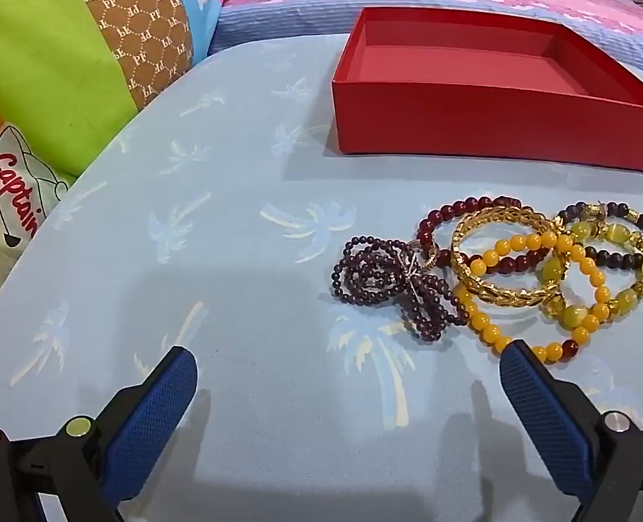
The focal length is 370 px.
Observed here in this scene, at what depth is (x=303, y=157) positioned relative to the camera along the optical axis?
0.770ft

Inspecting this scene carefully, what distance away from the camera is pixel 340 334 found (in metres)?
0.150

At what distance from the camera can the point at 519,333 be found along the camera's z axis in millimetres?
138

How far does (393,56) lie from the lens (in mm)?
343

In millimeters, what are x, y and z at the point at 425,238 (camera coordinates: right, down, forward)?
(49, -10, 172)

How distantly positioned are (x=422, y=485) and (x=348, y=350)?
0.060 meters

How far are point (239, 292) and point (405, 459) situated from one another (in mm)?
102

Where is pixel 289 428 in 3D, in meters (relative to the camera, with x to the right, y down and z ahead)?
(-0.012, 0.061, 0.126)

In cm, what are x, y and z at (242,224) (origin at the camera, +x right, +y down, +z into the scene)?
(-4.3, -1.9, 19.9)

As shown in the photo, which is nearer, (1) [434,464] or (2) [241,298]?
(1) [434,464]

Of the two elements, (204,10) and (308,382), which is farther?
(204,10)

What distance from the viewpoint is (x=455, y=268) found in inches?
5.97

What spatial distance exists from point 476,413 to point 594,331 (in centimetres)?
6.2

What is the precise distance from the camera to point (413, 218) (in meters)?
0.188

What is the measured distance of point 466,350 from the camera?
137 millimetres

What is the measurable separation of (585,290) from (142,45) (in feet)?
1.468

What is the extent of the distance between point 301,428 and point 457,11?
41.7cm

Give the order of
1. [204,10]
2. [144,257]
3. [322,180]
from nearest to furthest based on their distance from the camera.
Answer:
[144,257], [322,180], [204,10]

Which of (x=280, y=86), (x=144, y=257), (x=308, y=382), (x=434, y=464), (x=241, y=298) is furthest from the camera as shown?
(x=280, y=86)

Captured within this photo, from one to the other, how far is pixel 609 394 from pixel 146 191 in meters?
0.283

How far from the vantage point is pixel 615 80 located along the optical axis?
0.221 m

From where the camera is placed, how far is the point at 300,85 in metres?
0.315

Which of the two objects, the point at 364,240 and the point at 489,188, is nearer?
the point at 364,240
